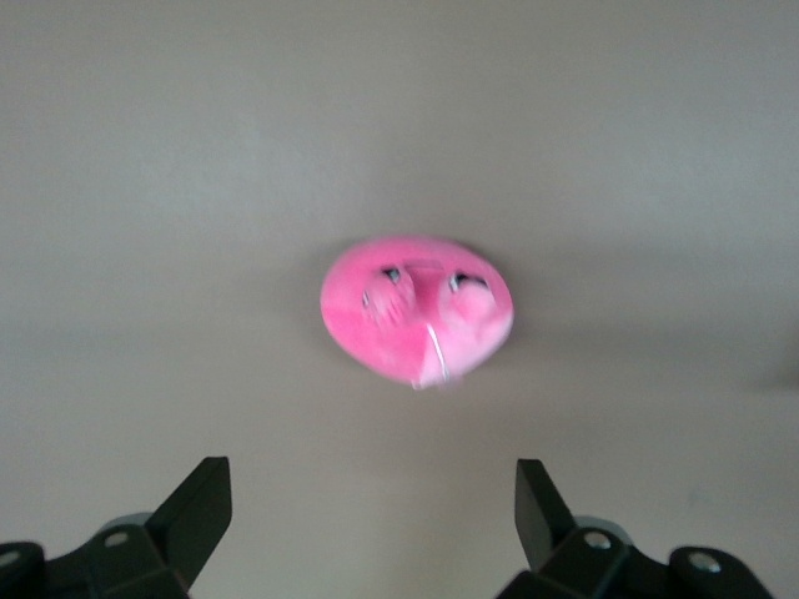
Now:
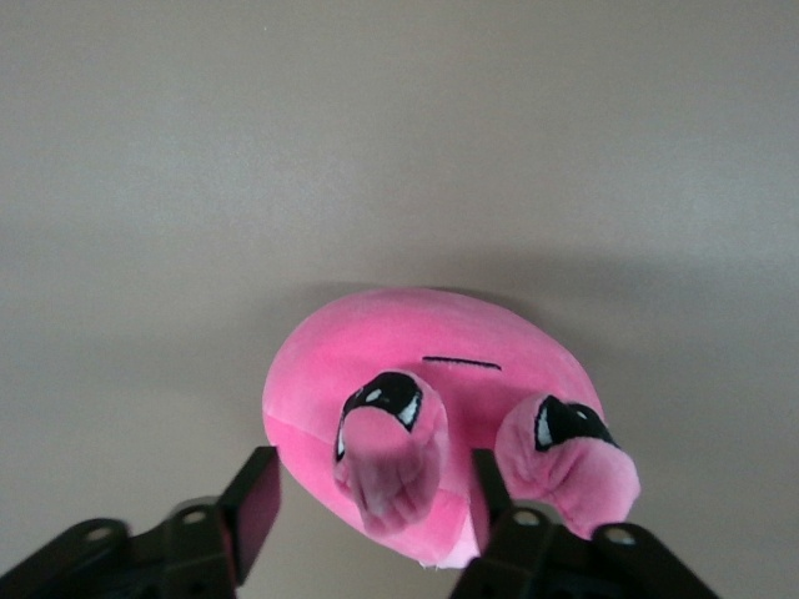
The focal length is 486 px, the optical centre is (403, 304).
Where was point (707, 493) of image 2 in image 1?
[596, 357]
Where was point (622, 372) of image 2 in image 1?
[535, 283]
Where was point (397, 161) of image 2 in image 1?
[388, 162]
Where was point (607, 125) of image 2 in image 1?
[513, 131]
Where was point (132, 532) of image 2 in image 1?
[240, 402]
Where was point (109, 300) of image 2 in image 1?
[220, 257]
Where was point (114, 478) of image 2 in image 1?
[227, 368]
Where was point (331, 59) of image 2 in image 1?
[344, 103]
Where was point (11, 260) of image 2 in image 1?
[162, 237]
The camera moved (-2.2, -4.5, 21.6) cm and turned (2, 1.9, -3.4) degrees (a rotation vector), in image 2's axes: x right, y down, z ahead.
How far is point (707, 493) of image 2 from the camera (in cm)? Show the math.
Match in image 1: (596, 357)
Lens distortion: small
Without the rotation = (596, 357) rotated by (-2, -1.9, 3.4) degrees = (575, 384)
Shift in x = 575 - 707 = -132 px
Pixels from centre = 575 - 403 = 172 px
Depth = (focal length * move right - pixels from centre * move ahead) / shift = (486 * (-2.2) - 172 * 21.6) / (-132) = (-1069.2 - 3715.2) / (-132) = -4784.4 / (-132) = 36.2 cm
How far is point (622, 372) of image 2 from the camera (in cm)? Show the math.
Match in image 1: (535, 283)
Lens distortion: small
Without the rotation = (535, 283) rotated by (-2, -1.9, 3.4) degrees = (518, 307)
Shift in x = 518 - 622 = -104 px
Pixels from centre = 518 - 403 = 115 px
Depth = (focal length * move right - pixels from centre * move ahead) / shift = (486 * (-2.2) - 115 * 21.6) / (-104) = (-1069.2 - 2484) / (-104) = -3553.2 / (-104) = 34.2 cm
